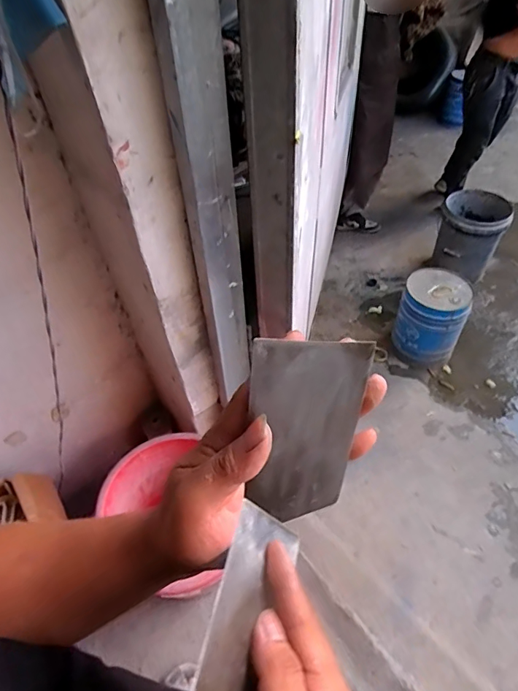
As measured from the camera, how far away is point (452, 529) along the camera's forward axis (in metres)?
1.439

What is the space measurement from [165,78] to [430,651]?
136.8cm

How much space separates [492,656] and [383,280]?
1.803m

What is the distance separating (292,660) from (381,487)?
1.414 meters

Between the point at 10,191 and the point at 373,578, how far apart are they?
1278 mm

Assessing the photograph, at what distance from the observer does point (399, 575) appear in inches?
50.25

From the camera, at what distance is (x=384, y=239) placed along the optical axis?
2.751 metres

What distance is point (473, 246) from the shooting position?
2347 millimetres

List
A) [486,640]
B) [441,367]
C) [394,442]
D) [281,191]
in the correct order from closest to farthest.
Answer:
[281,191], [486,640], [394,442], [441,367]

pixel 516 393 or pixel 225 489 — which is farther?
pixel 516 393

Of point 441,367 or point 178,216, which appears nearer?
point 178,216

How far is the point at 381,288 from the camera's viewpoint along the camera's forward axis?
8.144 feet

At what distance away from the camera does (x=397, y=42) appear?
2.011 metres

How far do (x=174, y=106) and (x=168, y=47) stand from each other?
73mm

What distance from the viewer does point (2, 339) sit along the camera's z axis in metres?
0.961

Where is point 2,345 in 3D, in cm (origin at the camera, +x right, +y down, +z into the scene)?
(-55.9, 0.1, 97.3)

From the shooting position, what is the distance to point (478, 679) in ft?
3.671

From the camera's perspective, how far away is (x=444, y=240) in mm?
2430

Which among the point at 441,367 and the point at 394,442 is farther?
the point at 441,367

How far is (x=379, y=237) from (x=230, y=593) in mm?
2781

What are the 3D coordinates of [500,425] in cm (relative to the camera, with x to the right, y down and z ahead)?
(99.1, 32.8, 183.5)

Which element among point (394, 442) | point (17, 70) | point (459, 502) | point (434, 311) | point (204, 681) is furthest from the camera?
point (434, 311)

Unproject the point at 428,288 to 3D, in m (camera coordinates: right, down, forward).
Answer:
(0.724, -0.244, 1.905)
